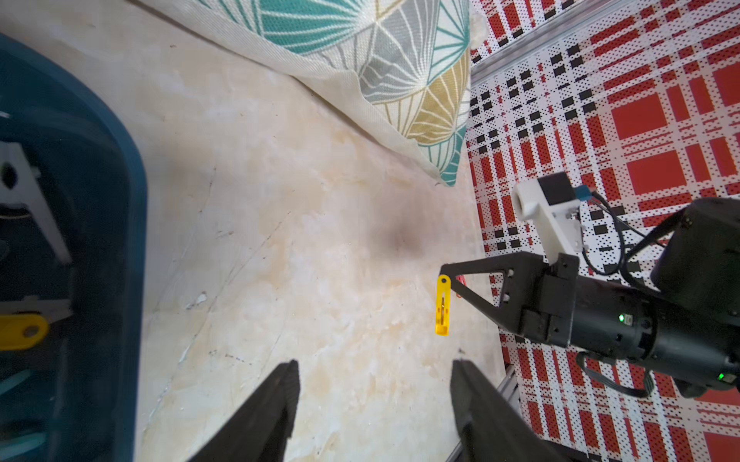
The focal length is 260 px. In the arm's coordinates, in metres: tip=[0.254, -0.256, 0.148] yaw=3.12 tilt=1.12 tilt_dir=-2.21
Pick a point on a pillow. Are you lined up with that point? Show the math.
Pillow: pixel (381, 55)
Going straight down, the gripper lands at: (219, 355)
Gap right in the picture ≈ 0.025 m
Gap up in the picture ≈ 0.188 m
Picture right, in the arm's axes = (cos(yaw), sin(yaw)) = (cos(3.12), sin(3.12)) = (-1.000, 0.022)
Picture up, in the arm's axes = (-sin(yaw), cos(yaw)) = (-0.022, -1.000)
Move = gap right · picture right + gap up · picture up = 0.025 · (-1.000, 0.022) + 0.188 · (-0.022, -1.000) = (-0.029, -0.187) m
Target = tip + move = (0.254, -0.256) + (-0.029, -0.187) = (0.225, -0.443) m
Length of the move = √((-0.029)² + (-0.187)²) = 0.189 m
Lined up (within 0.02 m)? 0.189 ≥ 0.02, so no
